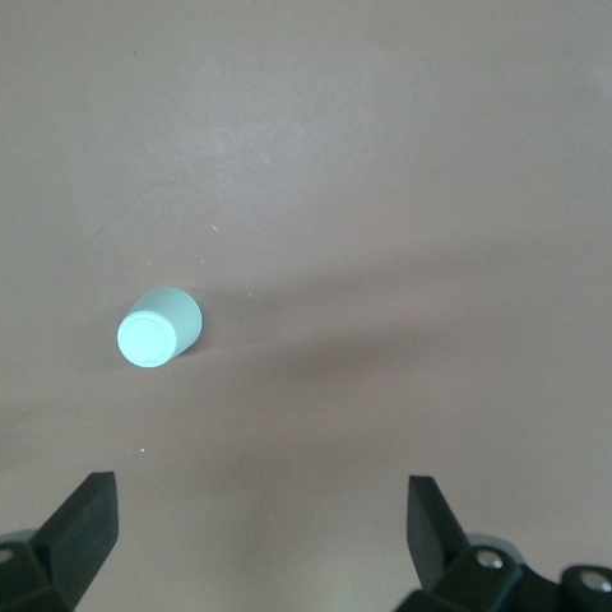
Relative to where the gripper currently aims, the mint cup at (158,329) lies 118 millimeters to the left and 5 millimeters up.
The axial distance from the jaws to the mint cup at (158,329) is 298 millimeters.
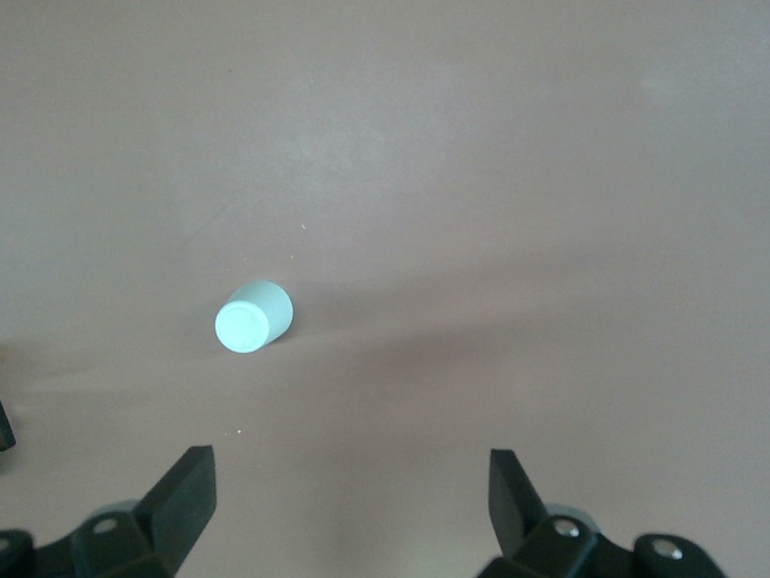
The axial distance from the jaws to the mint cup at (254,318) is 316 millimeters.
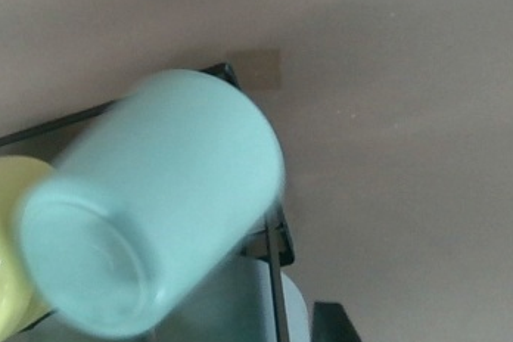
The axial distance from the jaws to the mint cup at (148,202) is 22 millimeters.
